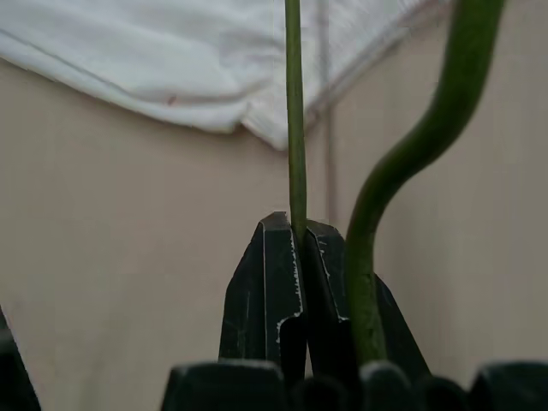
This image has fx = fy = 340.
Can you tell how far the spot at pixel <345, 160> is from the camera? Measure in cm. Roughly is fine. roughly 19 cm
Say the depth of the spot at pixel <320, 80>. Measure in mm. roughly 190 mm
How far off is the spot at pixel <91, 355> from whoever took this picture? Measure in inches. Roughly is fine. roughly 6 in
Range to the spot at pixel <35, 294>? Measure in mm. roughly 165 mm
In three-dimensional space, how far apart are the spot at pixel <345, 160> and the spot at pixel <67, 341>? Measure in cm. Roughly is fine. roughly 17 cm
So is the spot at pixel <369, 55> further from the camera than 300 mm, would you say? no
